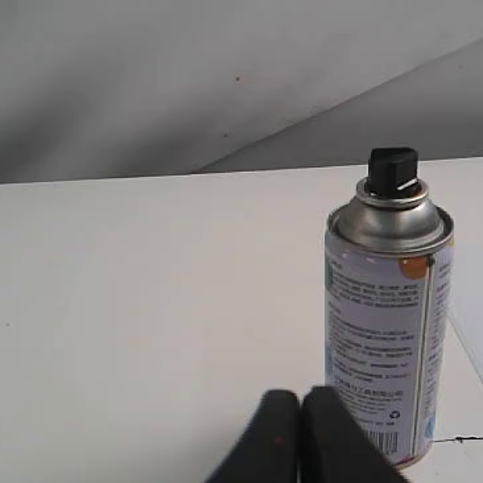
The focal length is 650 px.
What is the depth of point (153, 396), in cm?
40.1
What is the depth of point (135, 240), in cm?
57.2
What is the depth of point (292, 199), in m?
0.629
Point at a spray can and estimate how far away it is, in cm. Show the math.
Pixel: (389, 238)
Opposite edges: (326, 302), (448, 309)
Size in pixels = √((448 - 326)² + (309 - 302)²) = 122 px
Real size ≈ 5.6 cm
Distance from the camera = focal length · real size / size in pixels = 650 · 5.6 / 122 = 29.8 cm
